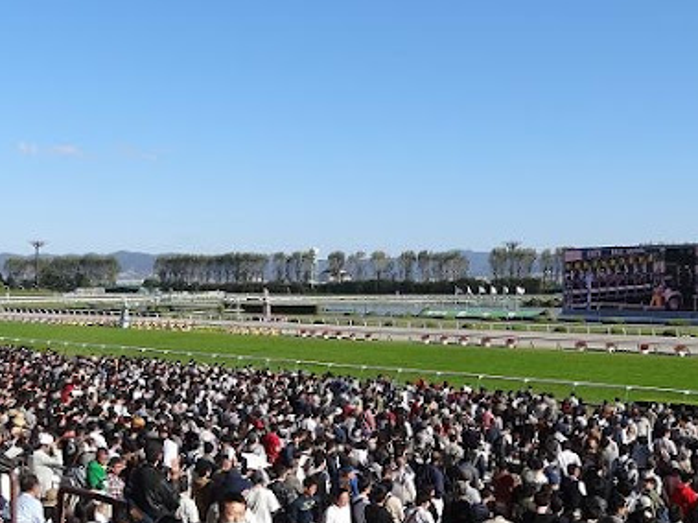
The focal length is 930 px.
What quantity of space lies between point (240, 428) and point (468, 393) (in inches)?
333

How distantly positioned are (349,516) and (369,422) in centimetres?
929

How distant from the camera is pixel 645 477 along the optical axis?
1157 centimetres

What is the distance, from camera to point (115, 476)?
11.0m

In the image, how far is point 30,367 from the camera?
2914cm

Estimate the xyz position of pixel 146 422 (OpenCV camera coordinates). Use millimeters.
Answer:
(-3400, 2714, 15536)

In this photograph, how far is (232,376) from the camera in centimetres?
2771

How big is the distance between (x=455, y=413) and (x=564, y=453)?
5970 mm

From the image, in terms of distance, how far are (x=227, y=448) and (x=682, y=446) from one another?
738 centimetres

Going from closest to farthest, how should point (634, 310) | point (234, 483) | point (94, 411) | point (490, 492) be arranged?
point (234, 483)
point (490, 492)
point (94, 411)
point (634, 310)

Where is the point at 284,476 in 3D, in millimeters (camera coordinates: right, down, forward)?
(-782, 2611, 11155)

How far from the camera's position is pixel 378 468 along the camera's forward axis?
12.6 m

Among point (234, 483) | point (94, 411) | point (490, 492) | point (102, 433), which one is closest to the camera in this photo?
point (234, 483)

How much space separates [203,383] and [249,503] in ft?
51.1

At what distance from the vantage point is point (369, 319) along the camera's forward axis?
68.7m

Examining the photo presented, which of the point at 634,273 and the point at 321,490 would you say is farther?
the point at 634,273

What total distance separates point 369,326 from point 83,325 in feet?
65.9

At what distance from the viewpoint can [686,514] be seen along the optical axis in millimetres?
10063

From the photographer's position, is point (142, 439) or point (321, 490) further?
point (142, 439)

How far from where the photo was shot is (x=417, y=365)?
38.4 meters

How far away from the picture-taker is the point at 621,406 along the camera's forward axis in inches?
870

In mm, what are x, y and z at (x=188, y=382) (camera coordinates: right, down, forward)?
(-4341, 3285, 25115)

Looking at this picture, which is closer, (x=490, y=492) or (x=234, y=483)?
(x=234, y=483)
